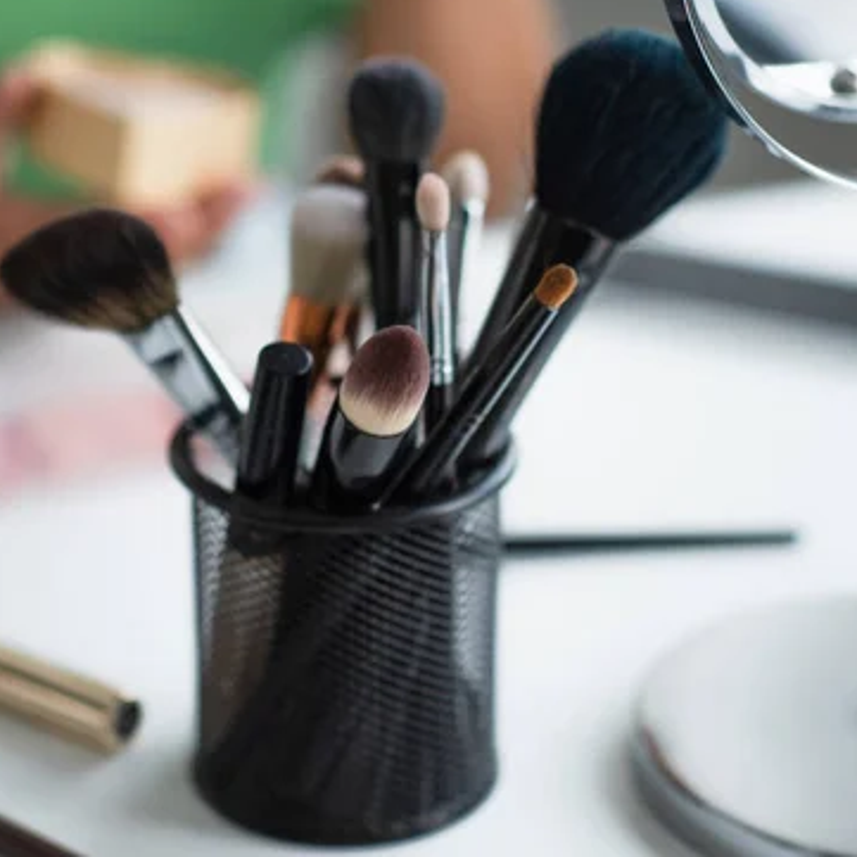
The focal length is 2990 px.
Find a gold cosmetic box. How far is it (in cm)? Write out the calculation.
Pixel: (141, 124)
Edge pixels: (41, 105), (257, 148)
Size in the image = √((257 - 41)² + (148 - 105)²) = 220 px
True size ≈ 7.6 cm
Distance from the camera = focal length · true size / size in the image = 2990 · 7.6 / 220 = 103.3 cm
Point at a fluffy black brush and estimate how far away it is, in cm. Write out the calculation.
Pixel: (601, 179)
Edge pixels: (464, 459), (668, 41)
Size in the image = √((668 - 464)² + (459 - 41)²) = 465 px
True size ≈ 11.4 cm
Distance from the camera = focal length · true size / size in the image = 2990 · 11.4 / 465 = 73.3 cm
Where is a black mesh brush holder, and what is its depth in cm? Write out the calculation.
Pixel: (343, 663)
Edge pixels: (333, 516), (362, 843)
Size in the image = √((362 - 333)² + (843 - 516)²) = 328 px
True size ≈ 8.1 cm
Distance from the camera = focal length · true size / size in the image = 2990 · 8.1 / 328 = 73.8 cm
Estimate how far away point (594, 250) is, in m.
0.75
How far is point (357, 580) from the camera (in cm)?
72.2
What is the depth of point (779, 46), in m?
0.75
